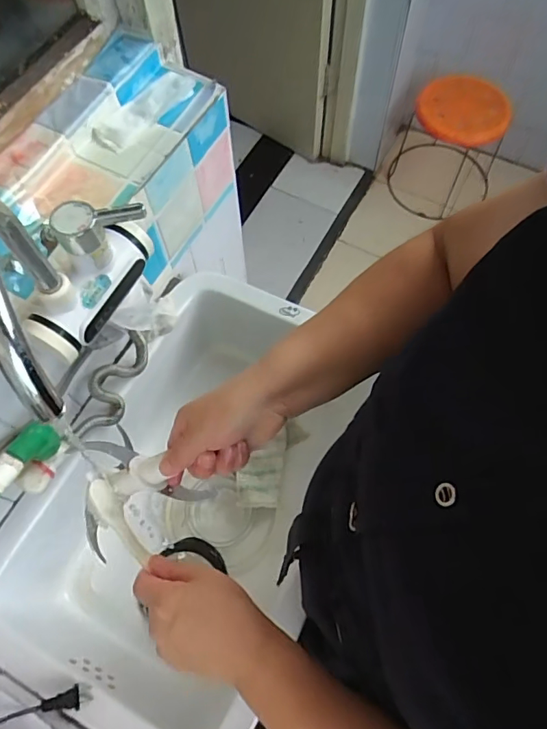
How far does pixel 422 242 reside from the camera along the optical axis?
1.344 feet

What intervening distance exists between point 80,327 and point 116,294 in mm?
54

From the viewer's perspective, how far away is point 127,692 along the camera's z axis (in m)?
0.600

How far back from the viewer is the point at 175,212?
28.67 inches

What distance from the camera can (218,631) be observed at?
36.6 centimetres

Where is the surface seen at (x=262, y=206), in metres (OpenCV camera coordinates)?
(-0.039, -0.546, 1.722)

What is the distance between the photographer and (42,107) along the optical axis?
621mm

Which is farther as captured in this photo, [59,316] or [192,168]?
[192,168]

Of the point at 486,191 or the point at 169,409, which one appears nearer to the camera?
the point at 169,409

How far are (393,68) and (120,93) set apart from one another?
1.148 metres

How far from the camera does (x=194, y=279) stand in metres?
0.790

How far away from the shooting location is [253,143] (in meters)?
1.883

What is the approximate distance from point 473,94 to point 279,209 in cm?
68.8

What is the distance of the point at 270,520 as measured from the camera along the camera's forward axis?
0.805 metres

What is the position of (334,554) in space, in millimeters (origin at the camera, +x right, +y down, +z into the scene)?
(46, 144, 377)

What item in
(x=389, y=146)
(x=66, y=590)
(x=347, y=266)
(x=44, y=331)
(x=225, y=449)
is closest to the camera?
(x=225, y=449)

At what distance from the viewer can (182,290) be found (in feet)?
2.567

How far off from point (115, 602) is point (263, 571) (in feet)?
0.796

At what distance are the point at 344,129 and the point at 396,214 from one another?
33.5cm

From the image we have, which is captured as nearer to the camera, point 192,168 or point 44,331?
point 44,331

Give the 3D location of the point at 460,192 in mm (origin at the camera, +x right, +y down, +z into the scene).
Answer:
(653, -602, 1740)

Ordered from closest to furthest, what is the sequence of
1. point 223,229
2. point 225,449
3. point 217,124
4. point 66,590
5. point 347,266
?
point 225,449
point 217,124
point 66,590
point 223,229
point 347,266

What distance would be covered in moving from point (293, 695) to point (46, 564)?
53.7 cm
